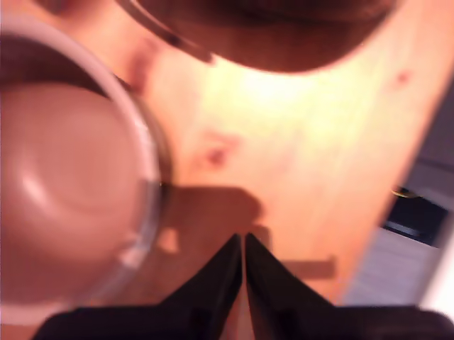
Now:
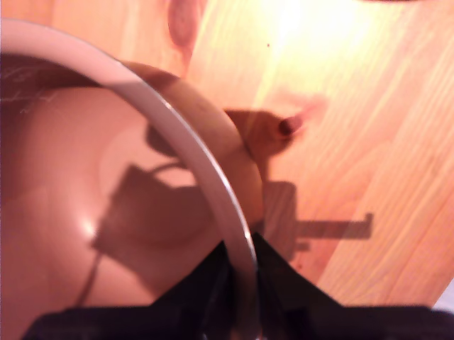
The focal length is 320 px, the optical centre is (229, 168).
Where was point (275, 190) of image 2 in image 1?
[204, 209]
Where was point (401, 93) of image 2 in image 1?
[294, 137]
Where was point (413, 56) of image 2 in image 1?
[300, 111]
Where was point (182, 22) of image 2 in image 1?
[138, 77]
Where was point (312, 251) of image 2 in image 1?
hidden
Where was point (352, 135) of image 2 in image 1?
[261, 166]
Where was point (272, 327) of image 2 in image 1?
on the gripper
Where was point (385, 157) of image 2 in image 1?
[286, 184]
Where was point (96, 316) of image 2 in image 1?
on the gripper
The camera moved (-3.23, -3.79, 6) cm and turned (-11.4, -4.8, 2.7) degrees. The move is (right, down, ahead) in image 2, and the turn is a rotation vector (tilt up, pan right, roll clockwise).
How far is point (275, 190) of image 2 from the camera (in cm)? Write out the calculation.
Same point in image 1: (204, 209)
Lens distortion: small
With the camera's turn undone = (204, 209) rotated by (11.4, 4.8, -2.7) degrees = (231, 146)
Disparity in x = 231 − 275 = -44 px
Pixels from centre = 231 − 229 = 2 px
Depth = (focal length × move right − pixels from centre × move ahead) / disparity = (320 × (-3.23) − 2 × 6) / (-44) = (-1033.6 − 12) / (-44) = -1045.6 / (-44) = 23.8 cm
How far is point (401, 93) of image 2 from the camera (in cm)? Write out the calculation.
Same point in image 1: (294, 137)
Lens distortion: small
With the camera's turn undone = (294, 137) rotated by (11.4, 4.8, -2.7) degrees = (323, 65)
Disparity in x = 323 − 401 = -78 px
Pixels from centre = 323 − 229 = 94 px
Depth = (focal length × move right − pixels from centre × move ahead) / disparity = (320 × (-3.23) − 94 × 6) / (-78) = (-1033.6 − 564) / (-78) = -1597.6 / (-78) = 20.5 cm
